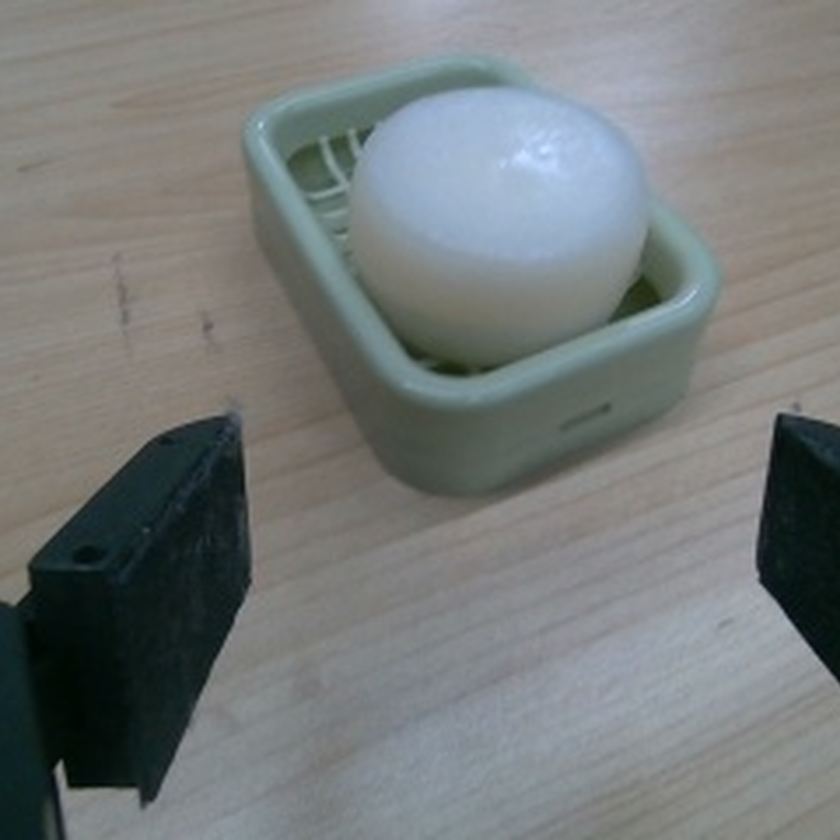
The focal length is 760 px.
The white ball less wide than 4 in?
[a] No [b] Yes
b
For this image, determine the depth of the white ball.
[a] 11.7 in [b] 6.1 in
b
